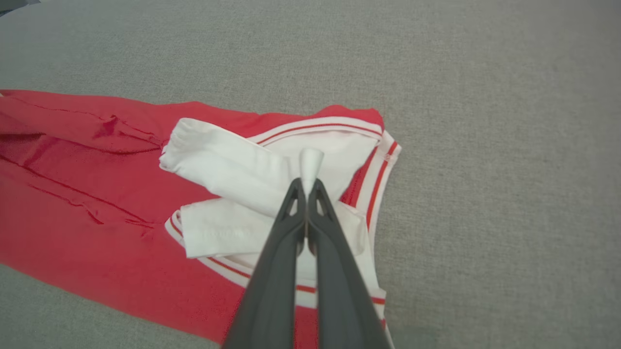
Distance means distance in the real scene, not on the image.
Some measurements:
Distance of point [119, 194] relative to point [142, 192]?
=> 0.021 metres
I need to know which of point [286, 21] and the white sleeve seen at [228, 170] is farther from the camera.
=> point [286, 21]
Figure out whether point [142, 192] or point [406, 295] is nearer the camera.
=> point [406, 295]
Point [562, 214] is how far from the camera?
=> 0.159 metres
